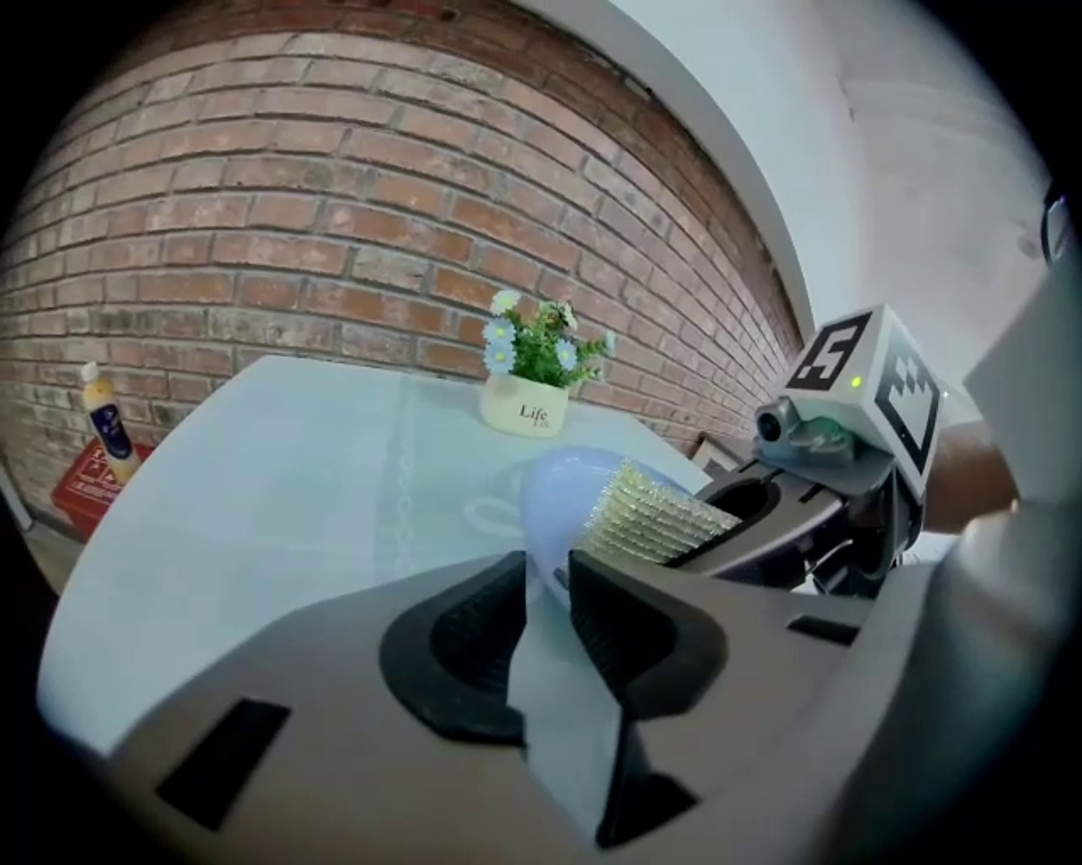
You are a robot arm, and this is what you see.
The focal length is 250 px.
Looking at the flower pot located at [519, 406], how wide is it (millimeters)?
About 70 mm.
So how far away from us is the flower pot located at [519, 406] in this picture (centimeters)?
Looks like 31.8 cm.
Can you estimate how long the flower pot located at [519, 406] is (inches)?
Probably 4.5 in.
